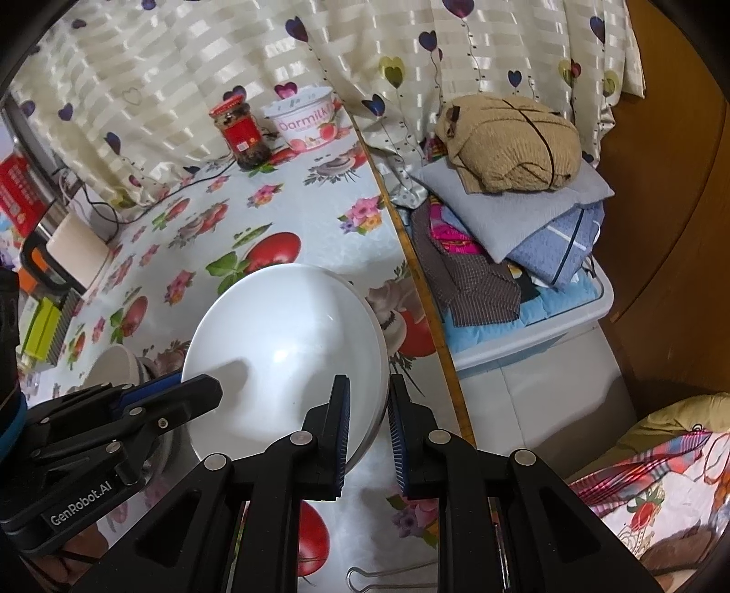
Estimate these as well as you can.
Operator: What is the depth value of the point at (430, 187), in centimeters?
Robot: 53.9 cm
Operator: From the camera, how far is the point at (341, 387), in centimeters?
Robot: 10.4 cm
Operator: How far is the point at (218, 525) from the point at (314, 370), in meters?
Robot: 0.116 m
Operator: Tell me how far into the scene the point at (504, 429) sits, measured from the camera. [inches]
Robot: 27.3 in
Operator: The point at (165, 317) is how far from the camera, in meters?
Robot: 0.277 m
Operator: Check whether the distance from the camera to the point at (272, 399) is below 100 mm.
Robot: no
